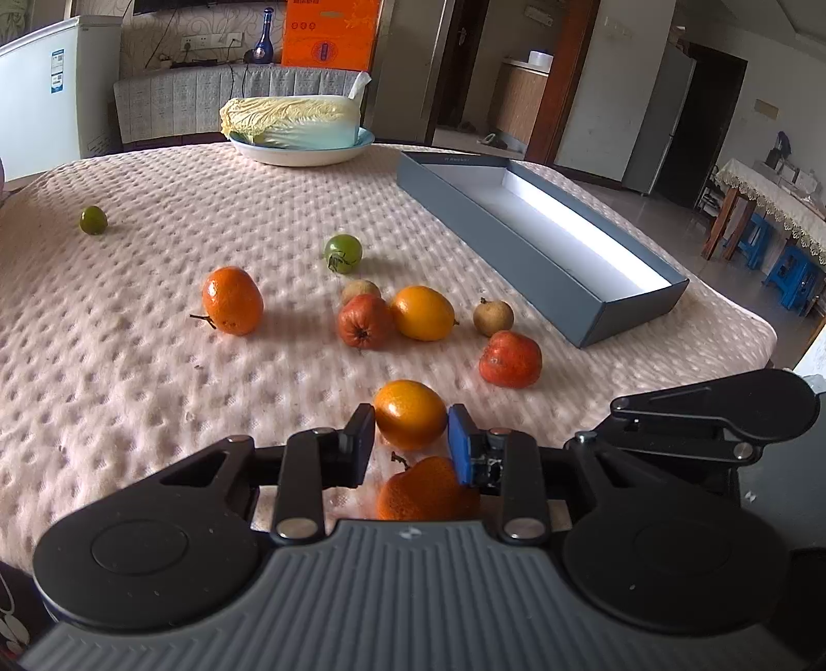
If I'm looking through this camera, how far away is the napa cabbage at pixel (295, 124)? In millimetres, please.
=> Close to 434 millimetres.
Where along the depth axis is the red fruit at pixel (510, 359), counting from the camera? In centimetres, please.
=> 20.4 centimetres.
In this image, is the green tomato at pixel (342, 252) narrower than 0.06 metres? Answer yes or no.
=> Yes
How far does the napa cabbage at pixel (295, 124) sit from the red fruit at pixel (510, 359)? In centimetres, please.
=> Around 41.2 centimetres.
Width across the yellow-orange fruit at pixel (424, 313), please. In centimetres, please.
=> About 3.7 centimetres across.
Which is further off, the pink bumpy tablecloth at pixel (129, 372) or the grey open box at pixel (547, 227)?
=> I think the grey open box.
